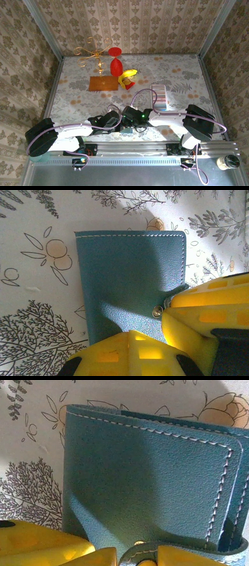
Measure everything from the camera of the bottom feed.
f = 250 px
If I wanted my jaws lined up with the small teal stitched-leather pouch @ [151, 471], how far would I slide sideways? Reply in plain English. For the small teal stitched-leather pouch @ [151, 471]: 0.5 cm to the right.
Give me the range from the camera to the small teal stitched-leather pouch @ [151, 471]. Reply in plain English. Close to 8.9 cm.
